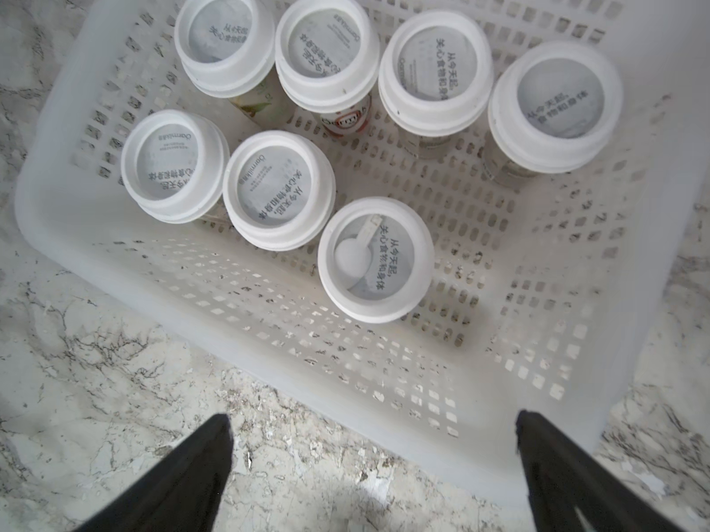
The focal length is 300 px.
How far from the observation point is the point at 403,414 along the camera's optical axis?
0.150 meters

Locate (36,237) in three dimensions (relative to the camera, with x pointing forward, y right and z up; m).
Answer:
(0.185, -0.189, 0.016)

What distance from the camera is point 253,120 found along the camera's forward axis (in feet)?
0.859

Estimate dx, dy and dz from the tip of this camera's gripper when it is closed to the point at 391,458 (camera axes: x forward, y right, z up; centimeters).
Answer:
(14.7, 2.6, -9.6)

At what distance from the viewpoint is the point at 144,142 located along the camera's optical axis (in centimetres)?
20.9

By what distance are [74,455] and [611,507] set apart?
0.403 m

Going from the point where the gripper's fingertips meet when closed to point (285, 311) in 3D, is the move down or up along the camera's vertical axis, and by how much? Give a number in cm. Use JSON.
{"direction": "up", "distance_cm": 2.1}

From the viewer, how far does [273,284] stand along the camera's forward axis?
24.8cm

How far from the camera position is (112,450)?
0.282 meters

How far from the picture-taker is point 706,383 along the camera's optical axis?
0.211m

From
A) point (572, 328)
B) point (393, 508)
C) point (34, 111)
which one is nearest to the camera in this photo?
point (572, 328)

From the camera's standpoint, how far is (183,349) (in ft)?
0.921

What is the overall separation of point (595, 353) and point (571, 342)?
16 millimetres

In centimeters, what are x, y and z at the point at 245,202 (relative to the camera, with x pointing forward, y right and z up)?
(19.4, -6.9, 3.8)

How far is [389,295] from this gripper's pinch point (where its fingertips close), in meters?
0.085

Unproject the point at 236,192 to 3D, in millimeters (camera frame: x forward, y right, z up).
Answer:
(191, -74, 43)

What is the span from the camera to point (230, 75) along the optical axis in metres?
0.201

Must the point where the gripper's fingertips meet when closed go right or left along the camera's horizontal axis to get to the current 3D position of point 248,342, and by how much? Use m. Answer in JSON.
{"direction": "left", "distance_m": 0.061}

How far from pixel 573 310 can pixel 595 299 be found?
14 millimetres

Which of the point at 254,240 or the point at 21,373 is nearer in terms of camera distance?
the point at 254,240

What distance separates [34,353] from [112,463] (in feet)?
0.425

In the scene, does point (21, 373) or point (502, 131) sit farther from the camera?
point (21, 373)

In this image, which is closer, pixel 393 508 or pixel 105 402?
pixel 393 508

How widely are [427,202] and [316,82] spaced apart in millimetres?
123

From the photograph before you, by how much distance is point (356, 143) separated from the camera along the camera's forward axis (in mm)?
269

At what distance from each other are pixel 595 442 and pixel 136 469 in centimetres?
35.0

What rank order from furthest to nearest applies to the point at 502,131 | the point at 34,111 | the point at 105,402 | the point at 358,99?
the point at 34,111 → the point at 105,402 → the point at 358,99 → the point at 502,131
